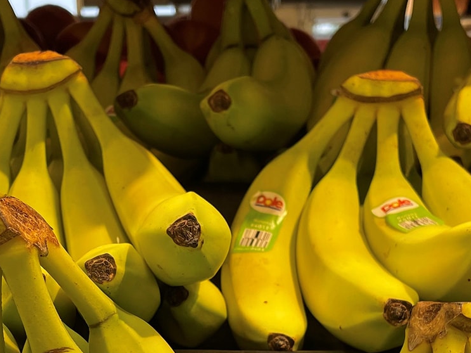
Prompt: Depth of the brown banana stem tip at (3, 227) from the viewer in cm?
Response: About 38.0 cm.

Prompt: How long is the banana stem at (33, 298) in reality in cm?
Response: About 4.4 cm.

Prompt: From this photo, how wide is the banana stem at (33, 298) in cm?
Response: About 1.2 cm.

